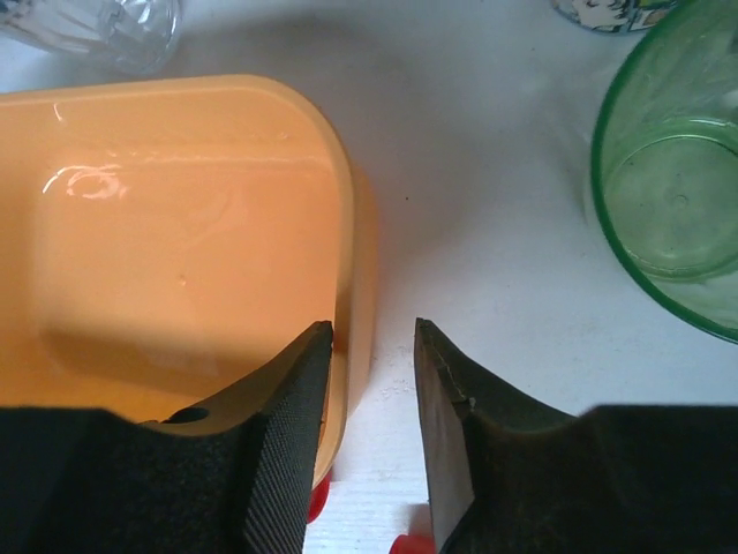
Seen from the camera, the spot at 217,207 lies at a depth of 0.241 m.
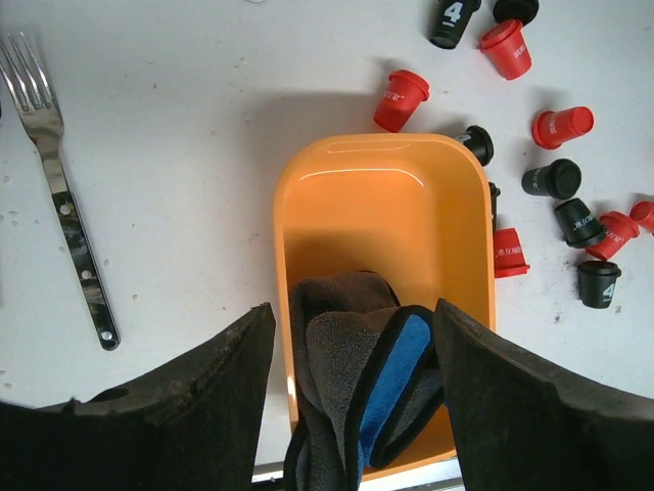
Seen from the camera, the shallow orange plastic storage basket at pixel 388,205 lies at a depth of 0.341 m.
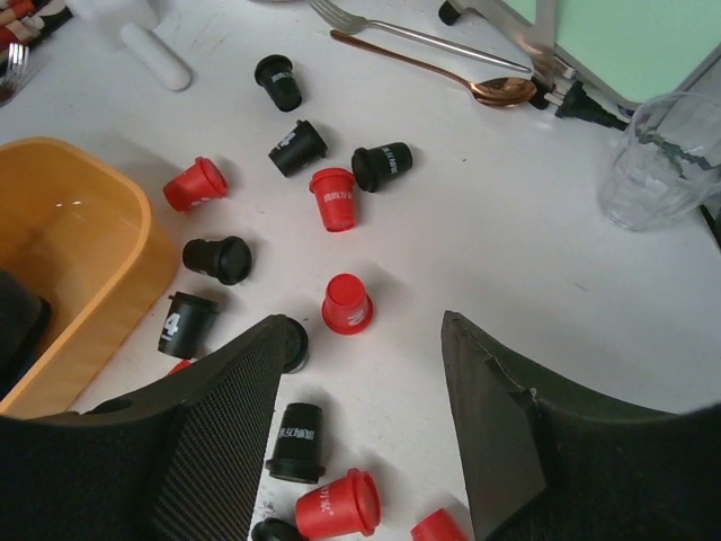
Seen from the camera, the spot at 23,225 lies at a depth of 0.358 m.
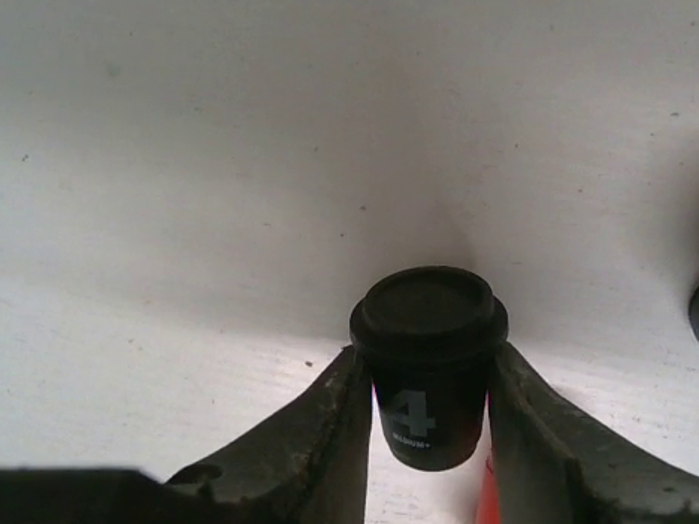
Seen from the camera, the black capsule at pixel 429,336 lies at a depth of 0.118 m.
